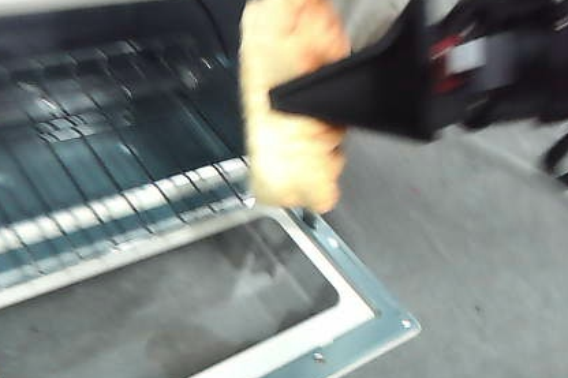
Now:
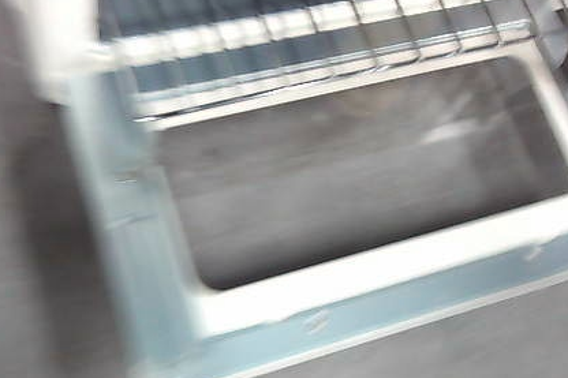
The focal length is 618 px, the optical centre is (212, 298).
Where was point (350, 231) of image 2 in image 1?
[172, 372]
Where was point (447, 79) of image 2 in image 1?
[227, 245]
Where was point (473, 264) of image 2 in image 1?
[275, 372]
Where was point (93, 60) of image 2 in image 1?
out of view
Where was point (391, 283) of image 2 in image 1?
out of view
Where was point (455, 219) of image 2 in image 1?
[258, 345]
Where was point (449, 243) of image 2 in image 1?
[252, 360]
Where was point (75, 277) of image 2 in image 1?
out of view
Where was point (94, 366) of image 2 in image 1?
out of view
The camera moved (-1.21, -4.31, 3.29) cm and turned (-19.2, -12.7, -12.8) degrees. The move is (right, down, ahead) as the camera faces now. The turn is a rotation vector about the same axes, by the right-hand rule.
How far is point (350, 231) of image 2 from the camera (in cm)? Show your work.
Match in image 1: (172, 372)
Lens distortion: small
Corrected for the turn = (172, 372) rotated by (19.2, 12.7, 12.8) degrees = (318, 168)
Shift in y = 168 - 231 = -63 px
Pixels from centre = 168 - 298 = -130 px
Depth = (focal length * move down - pixels from centre * move ahead) / shift = (618 * (-4.31) - (-130) * 3.29) / (-63) = (-2663.58 - (-427.7)) / (-63) = -2235.88 / (-63) = 35.5 cm
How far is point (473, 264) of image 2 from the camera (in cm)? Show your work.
Match in image 1: (275, 372)
Lens distortion: small
Corrected for the turn = (275, 372) rotated by (19.2, 12.7, 12.8) degrees = (426, 191)
Shift in y = 191 - 264 = -73 px
Pixels from centre = 191 - 298 = -107 px
Depth = (focal length * move down - pixels from centre * move ahead) / shift = (618 * (-4.31) - (-107) * 3.29) / (-73) = (-2663.58 - (-352.03)) / (-73) = -2311.55 / (-73) = 31.7 cm
